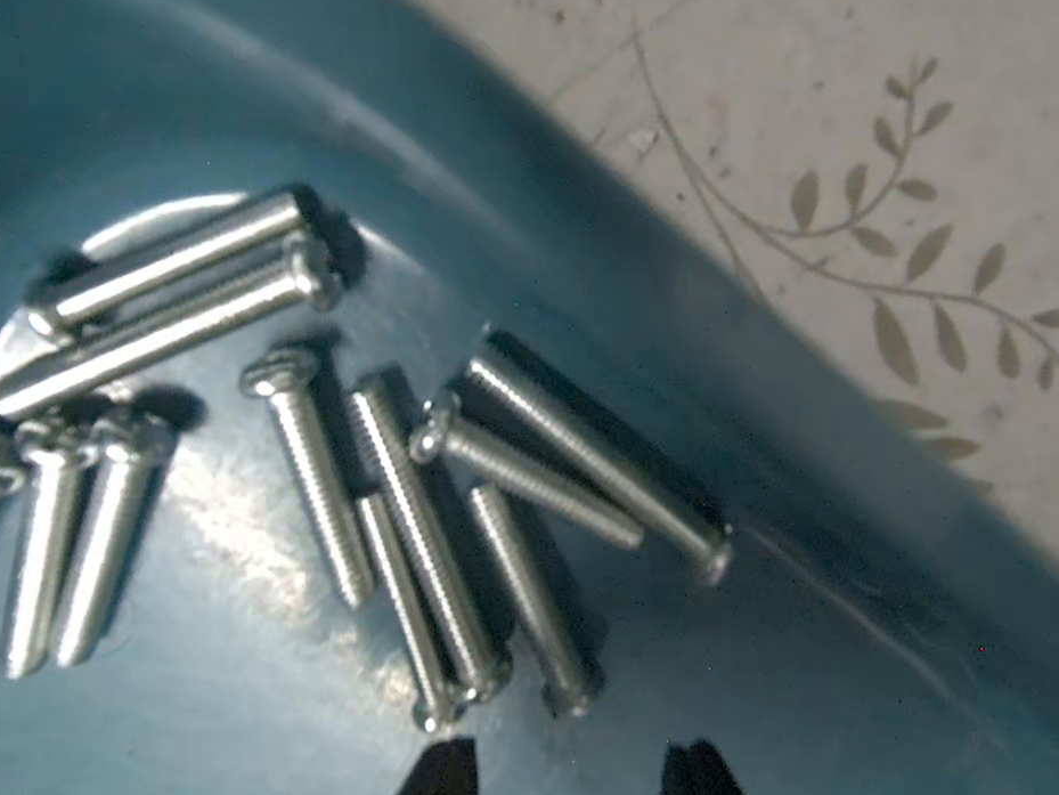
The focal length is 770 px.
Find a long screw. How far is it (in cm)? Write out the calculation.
Position in the image: (707, 546)
Endpoints: (479, 348), (727, 566)
Apparent span = sqrt((727 - 479)^2 + (566 - 348)^2) = 330 px
Physical span: about 4.6 cm
Depth = focal length * physical span / apparent span = 770 * 4.6 / 330 = 10.7 cm
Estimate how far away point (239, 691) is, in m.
0.109
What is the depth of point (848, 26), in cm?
10.0
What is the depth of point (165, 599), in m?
0.104
